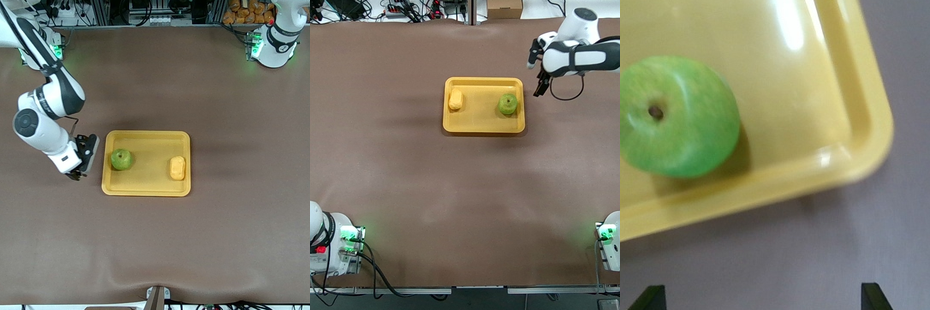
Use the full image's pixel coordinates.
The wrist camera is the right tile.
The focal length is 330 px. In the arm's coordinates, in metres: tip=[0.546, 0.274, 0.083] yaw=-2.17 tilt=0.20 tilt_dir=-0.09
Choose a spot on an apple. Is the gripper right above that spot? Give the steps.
Apple: at (674, 115)
Going straight down, the gripper lands at: (781, 255)
Gap right in the picture ≈ -0.052 m
Gap up in the picture ≈ 0.090 m
Picture right, in the arm's axes = (cos(yaw), sin(yaw)) = (cos(-2.17), sin(-2.17)) = (-0.564, -0.826)
Picture up, in the arm's axes = (-sin(yaw), cos(yaw)) = (0.826, -0.564)
Move = gap right × picture right + gap up × picture up = -0.052 × (-0.564, -0.826) + 0.090 × (0.826, -0.564) = (0.104, -0.008) m
New position = tip + move = (0.546, 0.274) + (0.104, -0.008) = (0.650, 0.266) m
Length of the move = √(0.104² + (-0.008)²) = 0.104 m
Lined up (within 0.02 m)? 0.104 ≥ 0.02, so no
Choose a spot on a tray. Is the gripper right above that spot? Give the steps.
Tray: at (793, 64)
Going straight down, the gripper lands at: (781, 255)
Gap right in the picture ≈ 0.011 m
Gap up in the picture ≈ 0.144 m
Picture right, in the arm's axes = (cos(yaw), sin(yaw)) = (cos(-2.17), sin(-2.17)) = (-0.564, -0.826)
Picture up, in the arm's axes = (-sin(yaw), cos(yaw)) = (0.826, -0.564)
Move = gap right × picture right + gap up × picture up = 0.011 × (-0.564, -0.826) + 0.144 × (0.826, -0.564) = (0.113, -0.090) m
New position = tip + move = (0.546, 0.274) + (0.113, -0.090) = (0.659, 0.184) m
Length of the move = √(0.113² + (-0.090)²) = 0.144 m
Lined up (within 0.02 m)? 0.144 ≥ 0.02, so no
